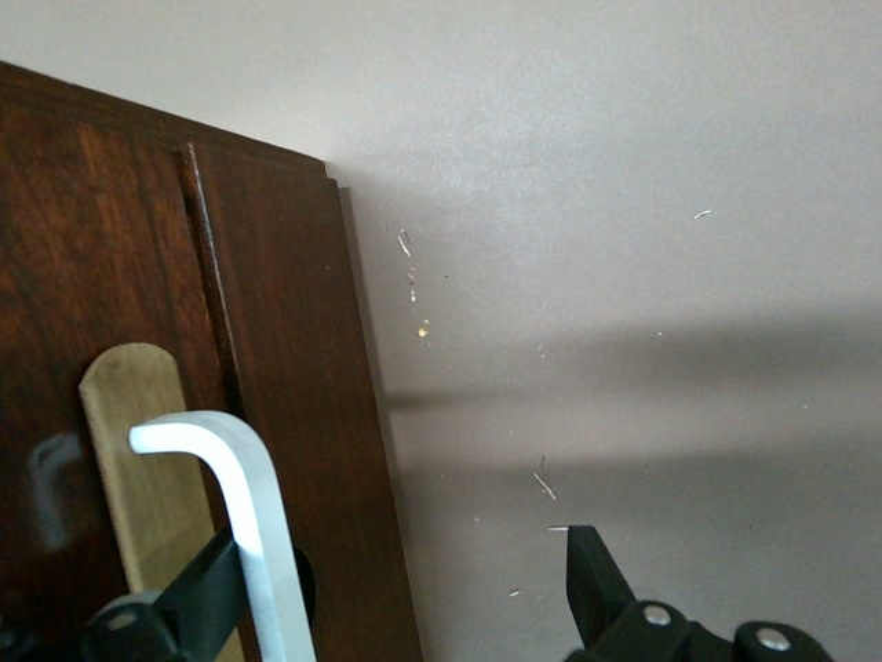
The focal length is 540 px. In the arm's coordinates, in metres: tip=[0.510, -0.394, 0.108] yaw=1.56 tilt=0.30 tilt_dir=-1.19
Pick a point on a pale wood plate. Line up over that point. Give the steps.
Pale wood plate: at (124, 469)
Spot straight below the gripper: (486, 415)
Offset right in the picture ≈ -0.061 m
Offset up in the picture ≈ 0.035 m (measured in the arm's xy plane; from this camera angle, the point appears below the landing spot)
Picture right, in the arm's axes = (cos(yaw), sin(yaw)) = (cos(1.56), sin(1.56)) = (0.011, 1.000)
Picture up, in the arm's axes = (-sin(yaw), cos(yaw)) = (-1.000, 0.011)
Move = offset right × picture right + offset up × picture up = -0.061 × (0.011, 1.000) + 0.035 × (-1.000, 0.011) = (-0.036, -0.061) m
New position = tip + move = (0.510, -0.394) + (-0.036, -0.061) = (0.474, -0.455) m
Distance to move = √((-0.036)² + (-0.061)²) = 0.071 m
Lined up to begin with (within 0.02 m)? 0.071 ≥ 0.02, so no
